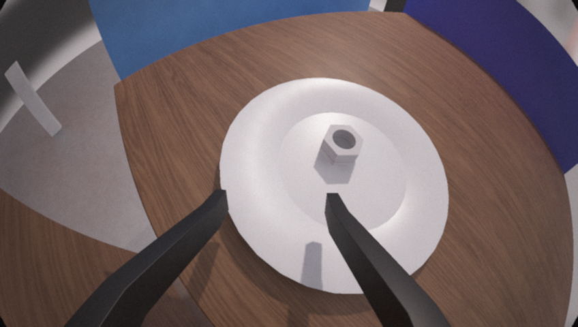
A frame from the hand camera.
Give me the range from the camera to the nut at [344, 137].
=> 7.0 in
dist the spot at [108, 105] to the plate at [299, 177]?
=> 75.8 in
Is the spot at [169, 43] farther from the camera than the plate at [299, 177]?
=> Yes
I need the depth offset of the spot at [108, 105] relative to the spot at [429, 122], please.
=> 38.4 in
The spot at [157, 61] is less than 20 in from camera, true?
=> Yes
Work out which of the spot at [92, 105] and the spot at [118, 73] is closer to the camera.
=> The spot at [118, 73]
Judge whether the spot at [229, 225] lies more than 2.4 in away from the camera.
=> Yes
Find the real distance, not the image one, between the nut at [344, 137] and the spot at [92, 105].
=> 86.2 in
